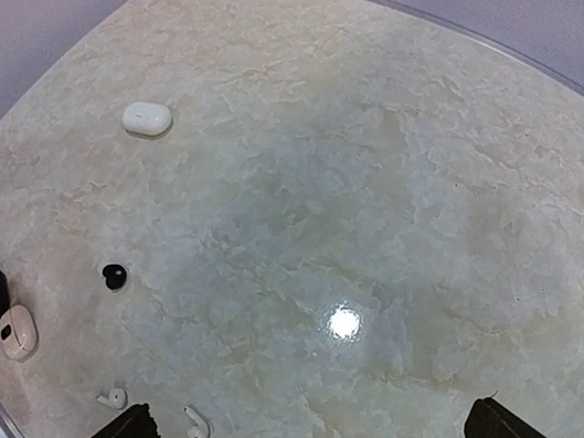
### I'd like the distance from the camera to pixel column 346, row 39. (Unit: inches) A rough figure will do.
roughly 18 inches

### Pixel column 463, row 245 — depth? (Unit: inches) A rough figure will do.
roughly 12 inches

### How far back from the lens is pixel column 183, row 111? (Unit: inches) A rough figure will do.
roughly 17 inches

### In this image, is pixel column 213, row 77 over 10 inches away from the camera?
yep

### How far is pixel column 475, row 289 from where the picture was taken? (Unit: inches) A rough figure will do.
roughly 12 inches

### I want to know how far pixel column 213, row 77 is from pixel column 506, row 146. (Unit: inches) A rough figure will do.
roughly 14 inches

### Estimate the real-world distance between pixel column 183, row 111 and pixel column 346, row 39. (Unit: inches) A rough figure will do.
roughly 9 inches

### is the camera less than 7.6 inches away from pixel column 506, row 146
nope

